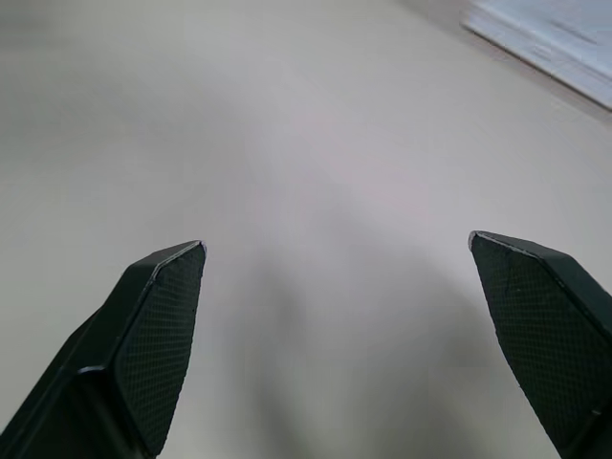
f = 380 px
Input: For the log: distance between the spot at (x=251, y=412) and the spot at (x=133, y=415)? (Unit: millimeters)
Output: 62 mm
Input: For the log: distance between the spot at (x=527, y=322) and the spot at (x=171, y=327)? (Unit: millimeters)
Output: 72 mm
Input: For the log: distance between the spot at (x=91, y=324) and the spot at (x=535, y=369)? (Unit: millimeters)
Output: 82 mm
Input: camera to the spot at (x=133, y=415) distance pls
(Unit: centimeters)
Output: 6.1 cm
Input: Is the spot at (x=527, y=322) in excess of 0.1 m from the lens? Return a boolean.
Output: False
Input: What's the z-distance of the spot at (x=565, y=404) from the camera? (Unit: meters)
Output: 0.065 m
